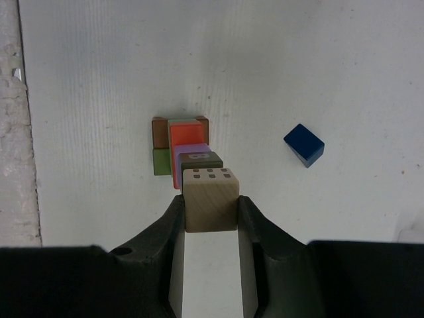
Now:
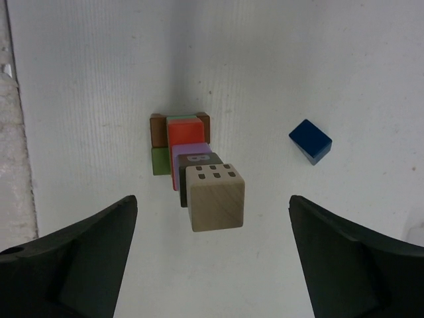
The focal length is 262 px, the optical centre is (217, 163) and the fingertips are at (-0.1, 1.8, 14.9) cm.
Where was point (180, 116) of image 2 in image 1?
[181, 119]
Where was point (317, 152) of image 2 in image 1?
[310, 155]
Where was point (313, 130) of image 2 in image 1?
[307, 134]
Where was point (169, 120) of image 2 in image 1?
[171, 122]
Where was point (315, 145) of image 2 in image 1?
[308, 148]
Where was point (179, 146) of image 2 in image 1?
[180, 145]
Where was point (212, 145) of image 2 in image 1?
[210, 146]
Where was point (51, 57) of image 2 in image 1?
[59, 62]
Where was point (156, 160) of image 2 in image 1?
[157, 161]
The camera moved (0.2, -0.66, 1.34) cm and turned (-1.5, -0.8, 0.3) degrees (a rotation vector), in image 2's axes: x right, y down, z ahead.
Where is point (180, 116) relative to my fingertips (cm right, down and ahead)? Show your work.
Same point in image 1: (181, 119)
Lens distortion: small
Without the rotation = (181, 119) rotated by (1.5, 0.8, -0.3) degrees = (184, 112)
Parallax in x = 184 - 180 = 4 px, too small to triangulate
Depth by eye ≈ 26.8 cm
Right of the camera = (x - centre x) × depth / focal length = (180 - 217) × 26.8 / 262 = -3.8 cm
Down from the camera = (y - centre y) × depth / focal length = (116 - 163) × 26.8 / 262 = -4.8 cm
Offset = (right, down, depth) - fingertips = (-3.8, -4.8, 26.8) - (-0.1, 1.8, 14.9) = (-3.7, -6.6, 11.9) cm
Between the fingers? no
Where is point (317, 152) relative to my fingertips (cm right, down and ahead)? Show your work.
Same point in image 1: (310, 155)
Lens distortion: small
Without the rotation = (310, 155) rotated by (1.5, 0.8, -0.3) degrees = (314, 148)
Parallax in y = 148 - 152 = -4 px, too small to triangulate
Depth by eye ≈ 29.8 cm
Right of the camera = (x - centre x) × depth / focal length = (317 - 217) × 29.8 / 262 = 11.4 cm
Down from the camera = (y - centre y) × depth / focal length = (152 - 163) × 29.8 / 262 = -1.3 cm
Offset = (right, down, depth) - fingertips = (11.4, -1.3, 29.8) - (-0.1, 1.8, 14.9) = (11.5, -3.1, 14.9) cm
Between the fingers? no
